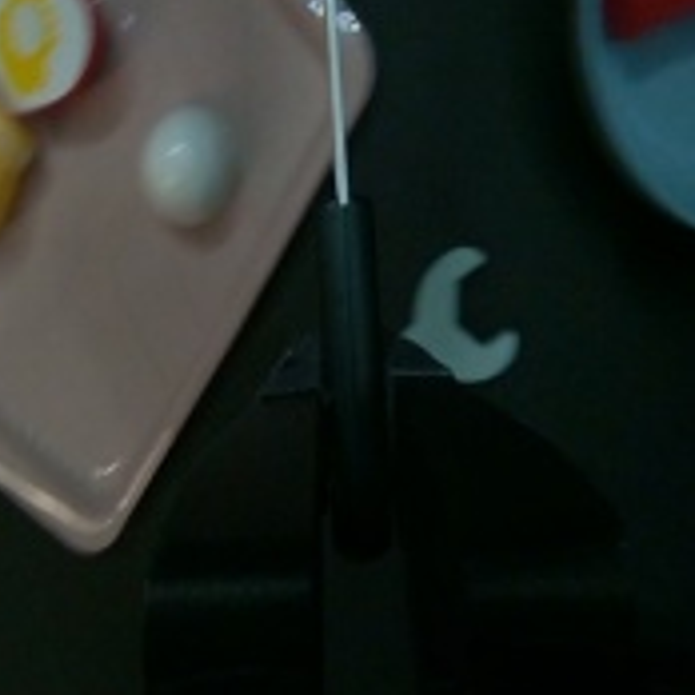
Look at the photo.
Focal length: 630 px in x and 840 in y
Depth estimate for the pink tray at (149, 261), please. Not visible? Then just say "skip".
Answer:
about 13.3 in
